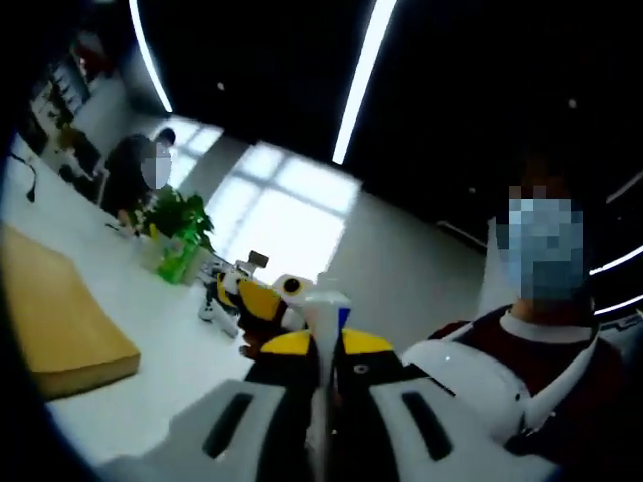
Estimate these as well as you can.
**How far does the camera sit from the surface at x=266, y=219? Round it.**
About 253 cm.

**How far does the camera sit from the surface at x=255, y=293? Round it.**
About 17 cm.

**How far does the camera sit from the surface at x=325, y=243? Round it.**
About 252 cm.

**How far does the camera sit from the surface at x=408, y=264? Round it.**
About 254 cm.

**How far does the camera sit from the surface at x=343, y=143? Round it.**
About 217 cm.

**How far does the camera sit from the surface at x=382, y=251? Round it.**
About 256 cm.

